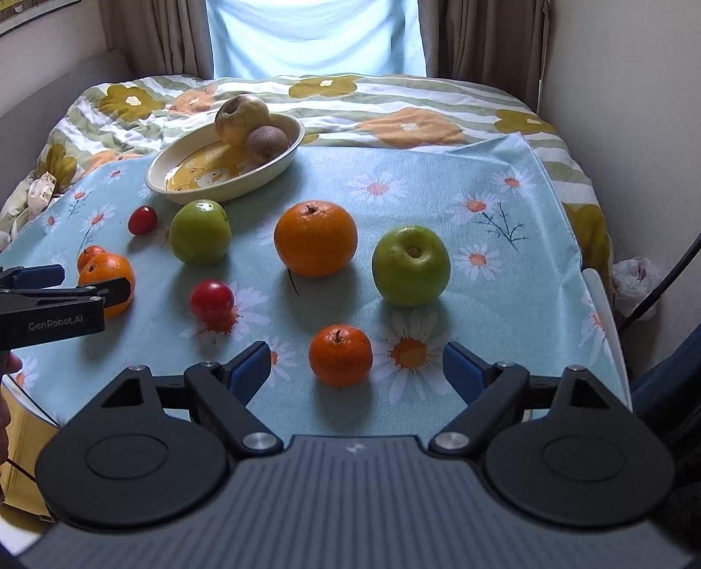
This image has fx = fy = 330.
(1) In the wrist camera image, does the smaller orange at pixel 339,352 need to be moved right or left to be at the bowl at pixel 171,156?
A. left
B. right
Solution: A
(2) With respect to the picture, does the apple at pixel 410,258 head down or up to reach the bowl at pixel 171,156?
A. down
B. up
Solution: B
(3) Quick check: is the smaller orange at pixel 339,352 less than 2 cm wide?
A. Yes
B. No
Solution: B
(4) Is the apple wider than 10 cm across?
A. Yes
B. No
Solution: B
